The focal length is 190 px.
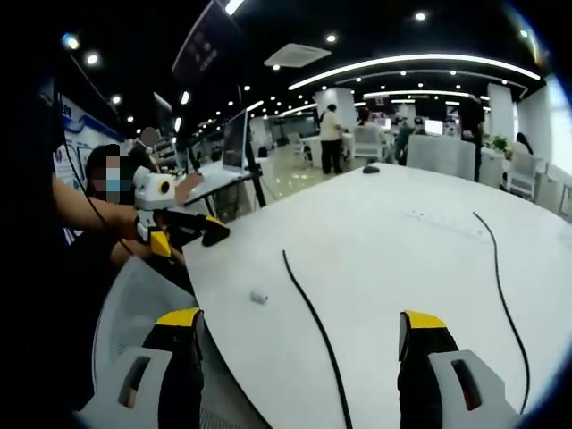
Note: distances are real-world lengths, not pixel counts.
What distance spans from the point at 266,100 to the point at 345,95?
245.0 cm

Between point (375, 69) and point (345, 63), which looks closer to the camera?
point (345, 63)

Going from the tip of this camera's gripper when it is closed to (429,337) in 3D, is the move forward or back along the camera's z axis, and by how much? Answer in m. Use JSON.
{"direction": "back", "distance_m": 0.064}

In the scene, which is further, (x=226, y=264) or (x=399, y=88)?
(x=399, y=88)

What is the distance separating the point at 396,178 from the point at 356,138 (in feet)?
7.598

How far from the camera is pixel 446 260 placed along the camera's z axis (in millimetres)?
300

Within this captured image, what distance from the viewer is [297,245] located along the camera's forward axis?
46.8 cm

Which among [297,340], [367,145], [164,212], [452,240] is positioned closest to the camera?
[297,340]

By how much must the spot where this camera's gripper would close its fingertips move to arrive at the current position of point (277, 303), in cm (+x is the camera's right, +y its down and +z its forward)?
(-3.4, 8.2, 18.7)

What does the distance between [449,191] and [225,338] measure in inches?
34.55

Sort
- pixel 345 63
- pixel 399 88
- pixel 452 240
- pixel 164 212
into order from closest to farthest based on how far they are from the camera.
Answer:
pixel 164 212, pixel 452 240, pixel 345 63, pixel 399 88

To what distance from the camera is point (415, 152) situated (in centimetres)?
95.3

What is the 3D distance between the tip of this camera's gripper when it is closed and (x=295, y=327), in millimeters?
171

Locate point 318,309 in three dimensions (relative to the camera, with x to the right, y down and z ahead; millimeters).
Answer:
(40, 144, 286)

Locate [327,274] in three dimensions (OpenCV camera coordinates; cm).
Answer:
(6.5, 10.3, 35.7)

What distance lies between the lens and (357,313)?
0.863 feet

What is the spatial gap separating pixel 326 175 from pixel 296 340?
386.4 centimetres

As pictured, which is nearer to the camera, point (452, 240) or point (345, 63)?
point (452, 240)

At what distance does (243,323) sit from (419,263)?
1.168 feet

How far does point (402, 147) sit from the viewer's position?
2.268 m

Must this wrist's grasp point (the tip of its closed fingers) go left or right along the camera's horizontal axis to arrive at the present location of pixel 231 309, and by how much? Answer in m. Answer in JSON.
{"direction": "left", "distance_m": 0.122}

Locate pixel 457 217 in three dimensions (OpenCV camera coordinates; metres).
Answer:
(0.496, -0.014, 0.418)

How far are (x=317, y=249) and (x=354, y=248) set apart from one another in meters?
0.085

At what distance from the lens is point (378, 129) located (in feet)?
8.265

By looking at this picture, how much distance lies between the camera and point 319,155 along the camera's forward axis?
4.214 meters

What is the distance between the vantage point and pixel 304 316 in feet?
0.915

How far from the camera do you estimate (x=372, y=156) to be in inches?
107.57
